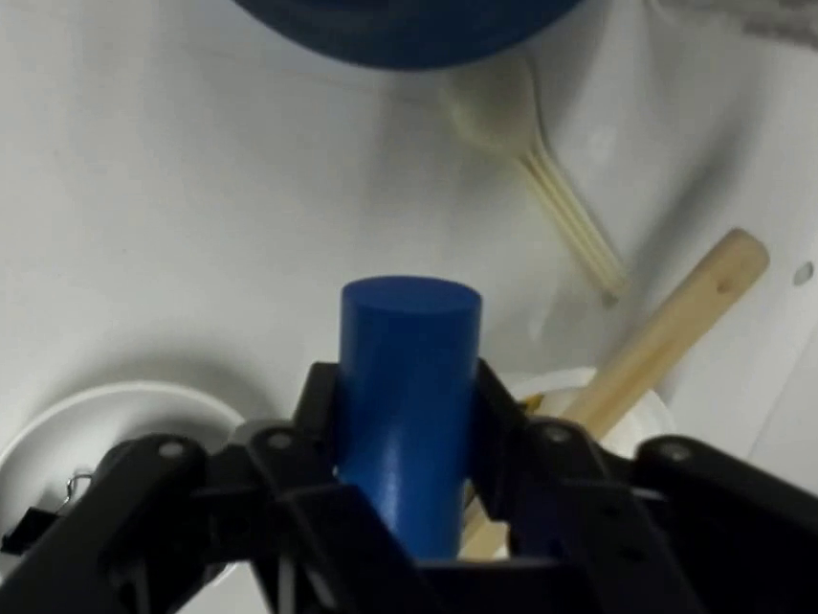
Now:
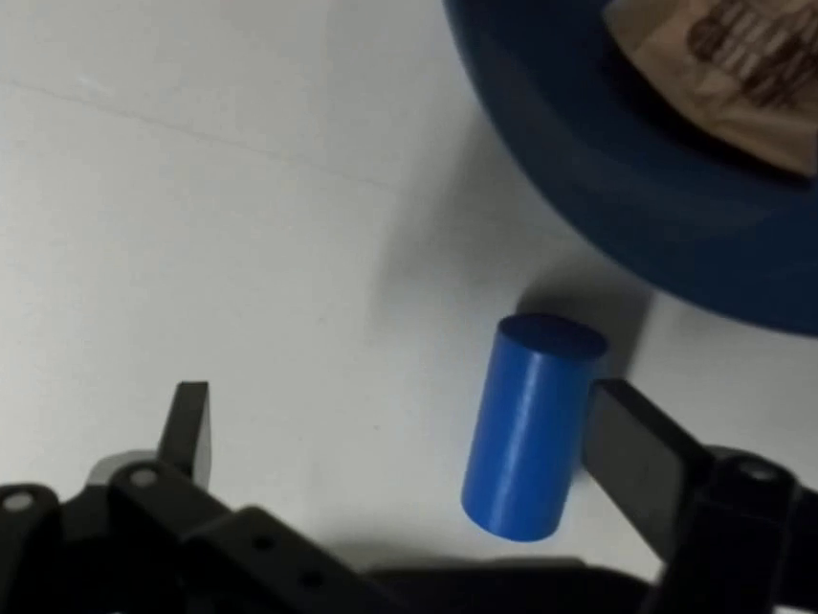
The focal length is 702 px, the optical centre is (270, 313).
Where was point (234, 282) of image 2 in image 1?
out of view
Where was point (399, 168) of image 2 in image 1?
[101, 9]
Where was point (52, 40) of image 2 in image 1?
out of view
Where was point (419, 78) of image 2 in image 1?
out of view
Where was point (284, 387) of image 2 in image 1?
[35, 226]
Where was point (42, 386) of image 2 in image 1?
out of view
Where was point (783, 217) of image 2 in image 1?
[372, 13]
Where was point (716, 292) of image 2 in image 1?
[332, 47]
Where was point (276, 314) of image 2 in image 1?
[15, 156]
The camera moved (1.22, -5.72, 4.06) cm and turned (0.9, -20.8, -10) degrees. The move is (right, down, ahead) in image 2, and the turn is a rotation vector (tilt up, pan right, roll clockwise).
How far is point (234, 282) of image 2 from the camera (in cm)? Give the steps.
Match in image 1: out of view, so can't triangulate
Depth by eye ≈ 21.4 cm
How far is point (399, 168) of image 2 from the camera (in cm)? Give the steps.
Match in image 1: (101, 9)
Lens distortion: small
Corrected for the turn = (101, 9) rotated by (-0.9, 20.8, 10) degrees = (412, 22)
Disparity in y = 22 - 168 = -146 px
Pixels from centre = 22 - 313 = -291 px
Depth = (focal length · move down - pixels from centre · move ahead) / disparity = (702 · (-5.72) - (-291) · 4.06) / (-146) = (-4015.44 - (-1181.46)) / (-146) = -2833.98 / (-146) = 19.4 cm
